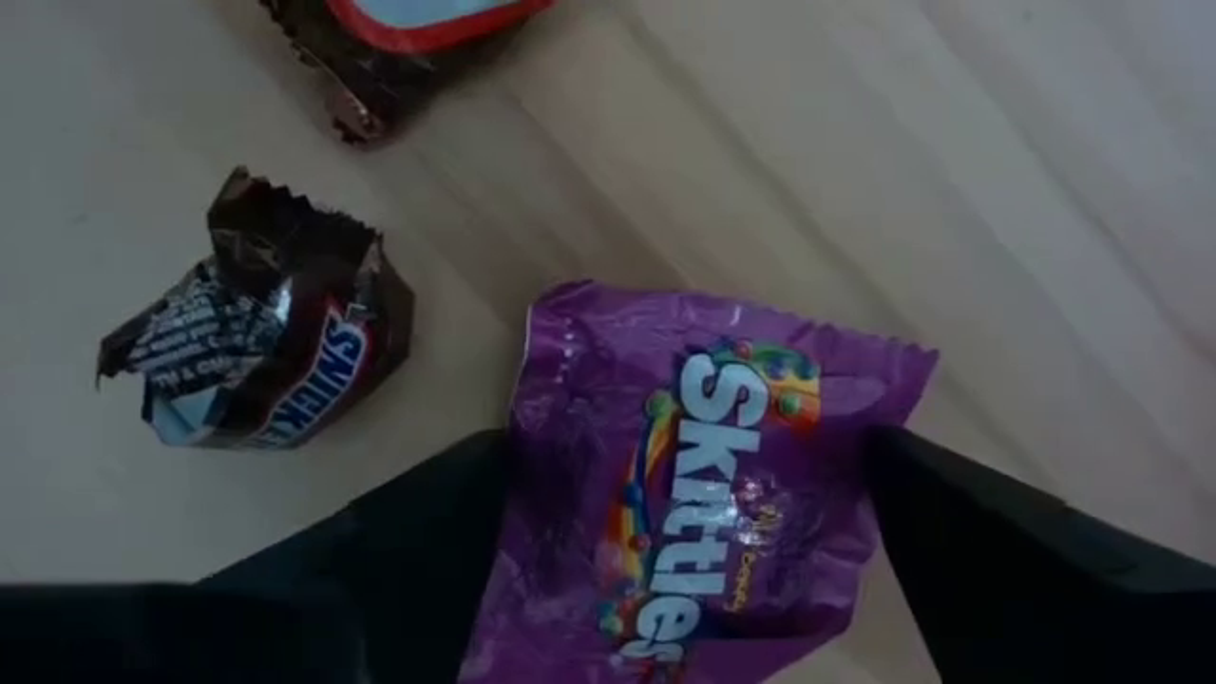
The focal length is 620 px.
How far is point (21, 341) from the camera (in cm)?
9.8
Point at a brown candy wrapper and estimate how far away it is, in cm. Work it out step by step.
Pixel: (272, 339)
Endpoints: (179, 444), (353, 221)
Apparent size = √((353 - 179)² + (444 - 221)²) = 283 px
Physical size ≈ 3.6 cm
Depth = focal length × physical size / apparent size = 620 × 3.6 / 283 = 7.9 cm
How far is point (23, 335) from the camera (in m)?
0.10
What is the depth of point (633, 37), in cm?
9.7
